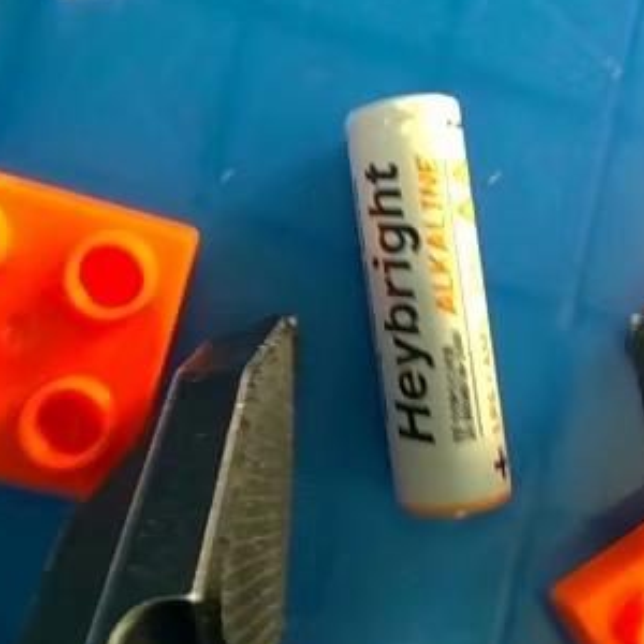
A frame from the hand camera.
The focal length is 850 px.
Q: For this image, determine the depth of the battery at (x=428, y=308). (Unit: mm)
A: 101 mm
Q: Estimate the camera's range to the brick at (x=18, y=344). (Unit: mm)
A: 88 mm
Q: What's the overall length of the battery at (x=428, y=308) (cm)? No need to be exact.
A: 5 cm
